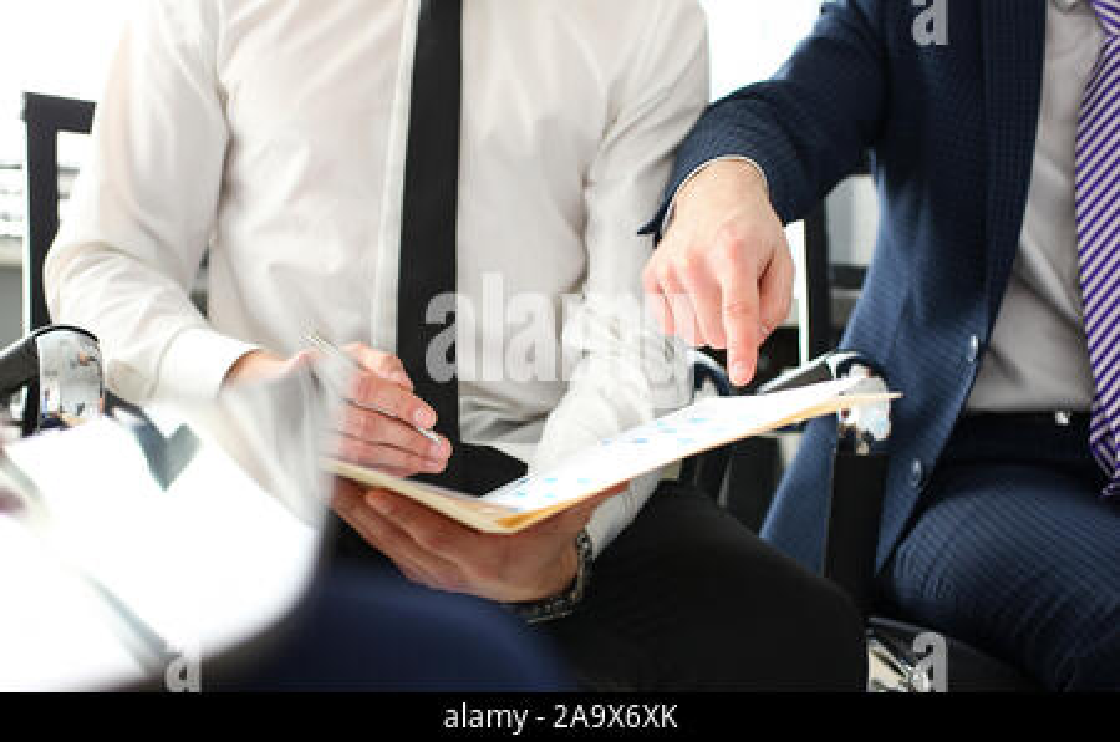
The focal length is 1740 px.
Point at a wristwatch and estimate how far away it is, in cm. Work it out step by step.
Pixel: (563, 598)
Endpoints: (531, 623), (593, 551)
Span in the image = √((593 − 531)² + (623 − 551)²) = 95 px
Real span ≈ 6.1 cm
Distance from the camera = focal length × real span / span in the image = 1740 × 6.1 / 95 = 111.7 cm
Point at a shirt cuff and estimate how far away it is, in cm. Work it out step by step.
Pixel: (700, 170)
Endpoints: (665, 210), (752, 160)
Span in the image = √((752 − 665)² + (210 − 160)²) = 100 px
Real span ≈ 6.8 cm
Distance from the camera = focal length × real span / span in the image = 1740 × 6.8 / 100 = 118.3 cm
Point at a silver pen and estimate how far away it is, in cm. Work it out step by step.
Pixel: (359, 367)
Endpoints: (309, 332), (441, 441)
Span in the image = √((441 − 309)² + (441 − 332)²) = 171 px
Real span ≈ 10.3 cm
Distance from the camera = focal length × real span / span in the image = 1740 × 10.3 / 171 = 104.8 cm
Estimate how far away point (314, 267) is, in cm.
125.6
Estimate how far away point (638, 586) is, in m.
1.149
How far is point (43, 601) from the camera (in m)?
0.848
